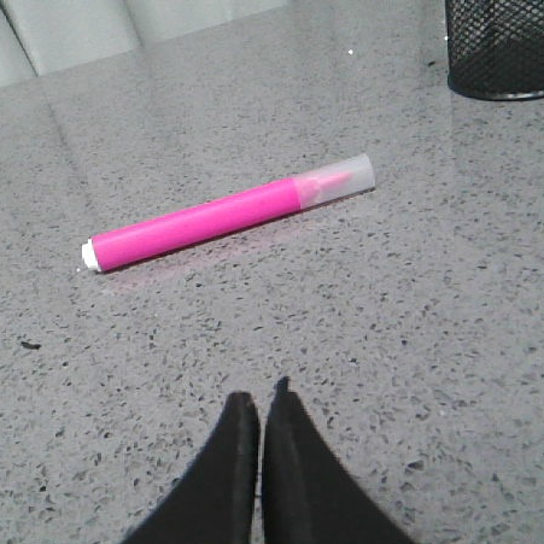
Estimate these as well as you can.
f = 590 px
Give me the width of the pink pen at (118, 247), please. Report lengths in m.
approx. 0.016 metres
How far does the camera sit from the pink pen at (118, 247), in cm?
approx. 25.5 centimetres
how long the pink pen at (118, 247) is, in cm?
approx. 13.2 centimetres
